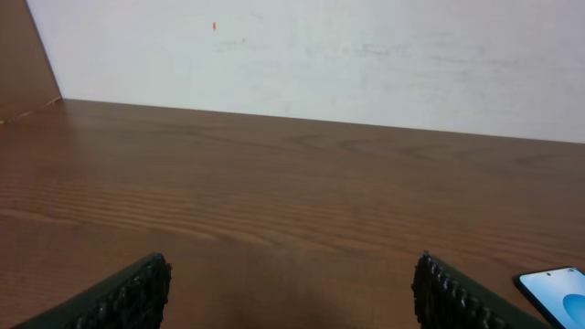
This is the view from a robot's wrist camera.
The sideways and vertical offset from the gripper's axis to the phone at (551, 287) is 0.25 m right and 0.16 m down.
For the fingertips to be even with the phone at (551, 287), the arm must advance 0.13 m.
